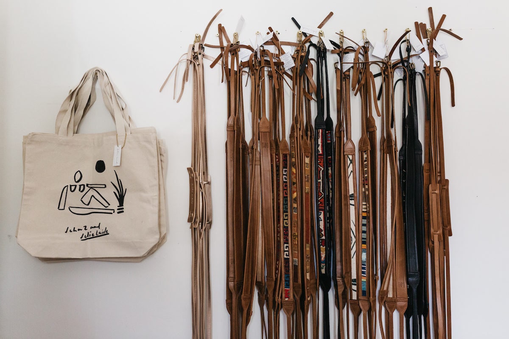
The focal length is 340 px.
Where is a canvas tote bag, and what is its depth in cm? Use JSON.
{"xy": [92, 185], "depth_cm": 95.1}
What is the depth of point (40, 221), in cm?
93.6
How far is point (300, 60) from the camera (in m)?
0.98
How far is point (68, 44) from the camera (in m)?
1.01
